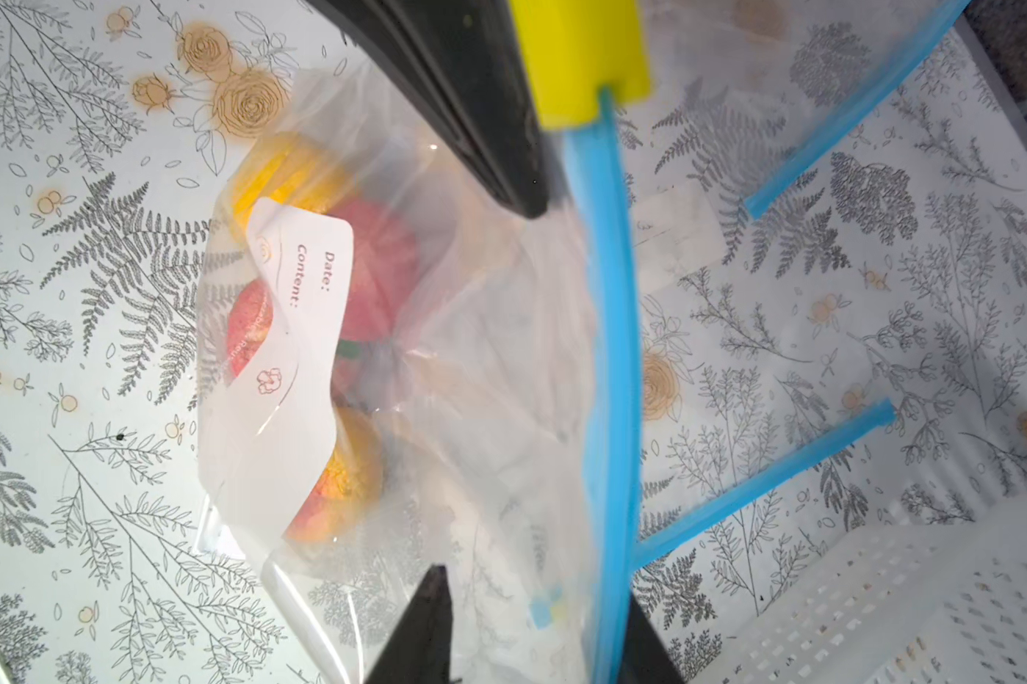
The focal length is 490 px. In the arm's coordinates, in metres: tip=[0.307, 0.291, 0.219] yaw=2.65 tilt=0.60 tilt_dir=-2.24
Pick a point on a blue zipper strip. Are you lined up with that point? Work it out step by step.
Blue zipper strip: pixel (928, 37)
Spot straight below the gripper: (477, 446)
Offset right in the image ≈ 0.312 m
Offset up in the image ≈ 0.263 m
Image right, in the arm's axes = (cos(yaw), sin(yaw)) = (cos(2.65), sin(2.65)) = (-0.882, 0.472)
Image up, in the arm's axes = (-sin(yaw), cos(yaw)) = (-0.472, -0.882)
Move = offset right · image right + offset up · image up = 0.312 · (-0.882, 0.472) + 0.263 · (-0.472, -0.882) = (-0.399, -0.085) m
Goal = tip + move = (0.307, 0.291) + (-0.399, -0.085) = (-0.092, 0.206) m
Length of the move = √((-0.399)² + (-0.085)²) = 0.408 m
Lined up (within 0.02 m)? 0.408 ≥ 0.02, so no
